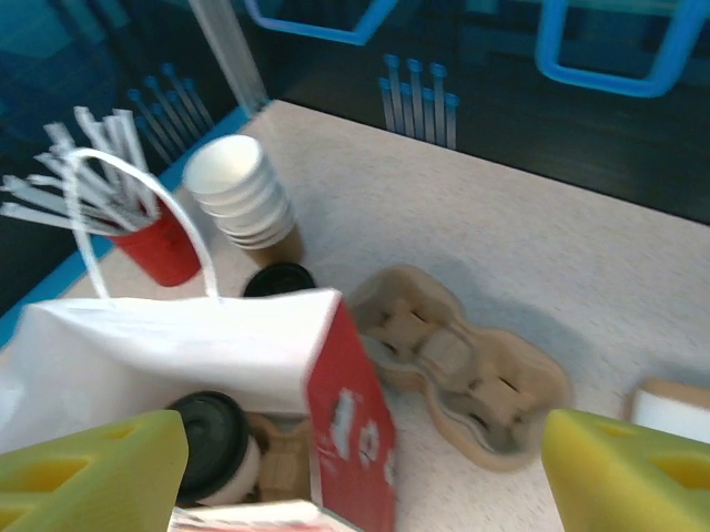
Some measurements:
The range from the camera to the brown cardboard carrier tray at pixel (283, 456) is 40.7 centimeters.
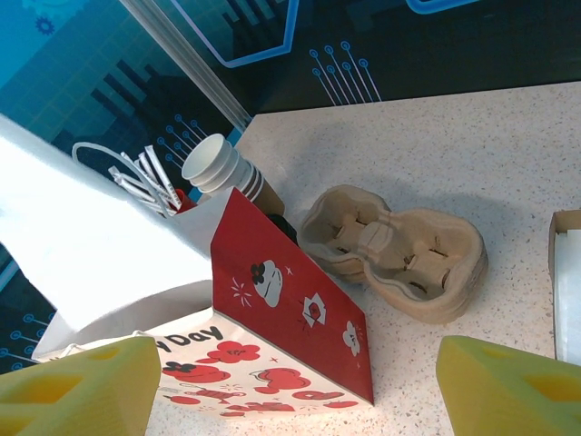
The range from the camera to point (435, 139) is 54.8 centimeters.
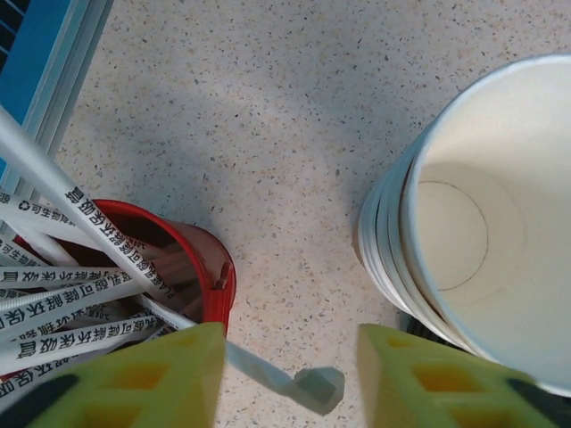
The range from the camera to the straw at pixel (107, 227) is 15.8 centimeters.
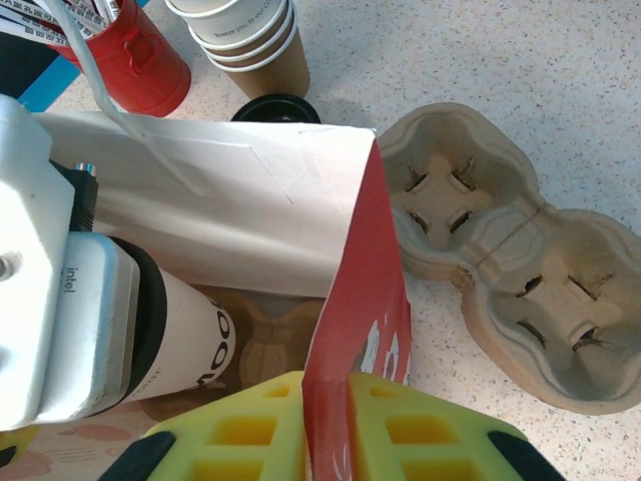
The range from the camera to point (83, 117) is 14.0 centimeters.
